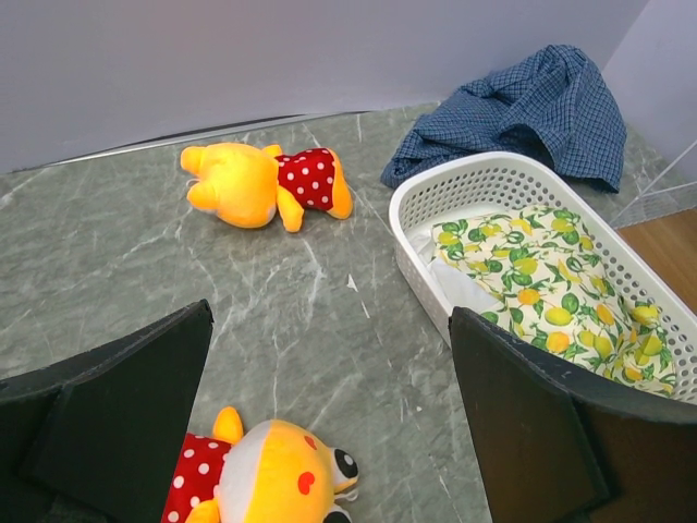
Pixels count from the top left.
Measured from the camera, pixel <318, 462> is 34.1 centimeters away.
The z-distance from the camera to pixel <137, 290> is 47.6 centimeters.
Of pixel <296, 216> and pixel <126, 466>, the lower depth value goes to pixel <126, 466>.
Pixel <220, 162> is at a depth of 48.2 centimeters.
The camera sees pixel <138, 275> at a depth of 48.6 centimeters.
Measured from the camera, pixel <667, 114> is 72.8 centimeters away.
